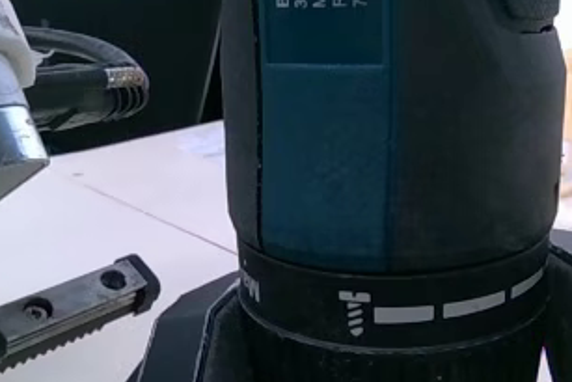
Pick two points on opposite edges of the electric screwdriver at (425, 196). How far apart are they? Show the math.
True size ≈ 3.5 cm
Edge pixels: (230, 196), (556, 196)
Size in the image = 556 - 230 = 326 px
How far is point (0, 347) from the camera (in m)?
0.131
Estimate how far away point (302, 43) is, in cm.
6.8
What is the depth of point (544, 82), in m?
0.072
